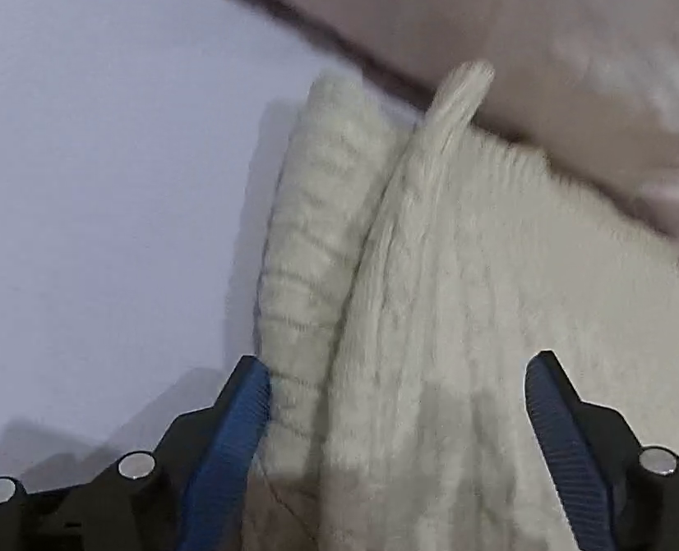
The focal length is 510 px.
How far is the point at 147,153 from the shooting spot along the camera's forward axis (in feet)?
0.459

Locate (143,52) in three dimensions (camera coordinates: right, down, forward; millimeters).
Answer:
(-69, -74, 153)

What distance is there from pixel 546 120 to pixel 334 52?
0.109 meters

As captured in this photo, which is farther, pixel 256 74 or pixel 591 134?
pixel 591 134

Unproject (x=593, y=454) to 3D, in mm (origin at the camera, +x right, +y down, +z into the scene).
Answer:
(43, 32, 76)

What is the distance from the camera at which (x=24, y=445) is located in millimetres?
92

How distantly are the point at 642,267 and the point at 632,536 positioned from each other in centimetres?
26.4

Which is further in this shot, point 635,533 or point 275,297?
point 275,297

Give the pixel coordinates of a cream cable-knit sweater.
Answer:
[483,357]

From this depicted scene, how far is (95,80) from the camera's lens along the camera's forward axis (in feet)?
0.458

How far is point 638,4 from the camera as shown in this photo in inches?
6.61

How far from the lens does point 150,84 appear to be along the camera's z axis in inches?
5.90

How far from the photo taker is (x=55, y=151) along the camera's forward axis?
124 mm

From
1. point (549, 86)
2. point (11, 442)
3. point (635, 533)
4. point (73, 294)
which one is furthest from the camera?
point (549, 86)

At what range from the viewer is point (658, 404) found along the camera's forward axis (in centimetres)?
21.9

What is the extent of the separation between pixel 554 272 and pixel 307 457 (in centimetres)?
15.0

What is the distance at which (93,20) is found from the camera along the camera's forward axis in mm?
147

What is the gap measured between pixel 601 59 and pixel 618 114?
3.9cm
